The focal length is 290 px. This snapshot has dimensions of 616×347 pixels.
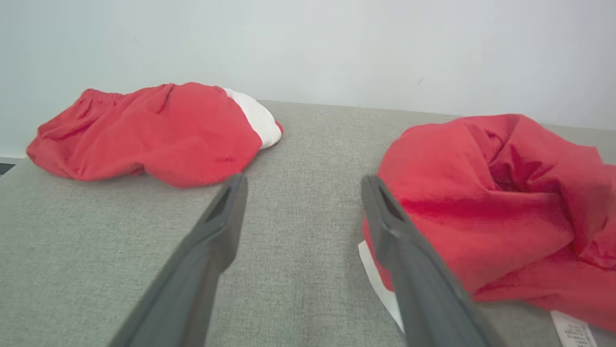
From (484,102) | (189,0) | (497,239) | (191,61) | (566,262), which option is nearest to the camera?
(497,239)

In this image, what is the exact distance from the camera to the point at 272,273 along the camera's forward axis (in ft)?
0.66

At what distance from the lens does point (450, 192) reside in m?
0.17

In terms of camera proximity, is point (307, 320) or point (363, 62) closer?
point (307, 320)

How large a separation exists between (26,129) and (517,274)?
997 mm

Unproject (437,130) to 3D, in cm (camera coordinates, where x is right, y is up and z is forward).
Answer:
(9.9, 3.3, 22.2)

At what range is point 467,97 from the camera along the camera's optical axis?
65.4 centimetres

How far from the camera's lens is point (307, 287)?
0.644 ft

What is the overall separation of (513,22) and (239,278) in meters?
0.70

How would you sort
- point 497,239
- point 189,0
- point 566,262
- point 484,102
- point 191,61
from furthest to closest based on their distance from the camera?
point 484,102 > point 191,61 > point 189,0 > point 566,262 > point 497,239

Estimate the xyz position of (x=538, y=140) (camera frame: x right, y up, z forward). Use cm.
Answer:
(17.4, 2.5, 21.8)

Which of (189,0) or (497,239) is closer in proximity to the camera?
(497,239)

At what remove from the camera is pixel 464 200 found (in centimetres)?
17.1

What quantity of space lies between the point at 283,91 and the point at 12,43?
60.5 centimetres

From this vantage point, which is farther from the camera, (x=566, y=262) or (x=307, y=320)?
(x=566, y=262)

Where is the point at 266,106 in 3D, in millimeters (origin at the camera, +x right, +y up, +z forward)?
(-64, 102, 430)

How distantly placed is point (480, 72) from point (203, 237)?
71.7cm

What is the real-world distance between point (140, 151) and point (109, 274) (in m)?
0.12

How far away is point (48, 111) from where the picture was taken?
0.64 metres

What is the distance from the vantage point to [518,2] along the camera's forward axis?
0.55 meters

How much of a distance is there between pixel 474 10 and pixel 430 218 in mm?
574

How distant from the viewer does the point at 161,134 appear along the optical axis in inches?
10.94

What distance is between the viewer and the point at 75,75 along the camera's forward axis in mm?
599
